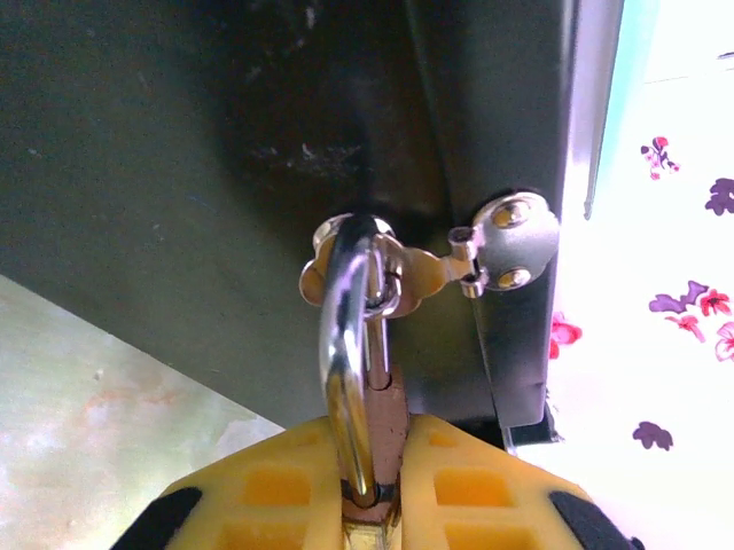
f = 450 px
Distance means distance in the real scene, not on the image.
Point (70, 364) and point (244, 504) sit about 7.5 centimeters from each other.
Out of point (297, 206) and point (70, 364), the one further from the camera is point (70, 364).
The direct distance between point (297, 206) and point (57, 456) works out to 9.1 centimeters.
In this image, point (87, 489) is behind point (244, 504) by roughly 5.2 centimeters.
The distance from the camera to point (543, 430) is 18.7 centimeters.
The distance from the camera to point (57, 456) comes out to 10.6 centimeters.
Measured in 3D, the distance from point (87, 489) to point (699, 461) is 64.4 centimeters.
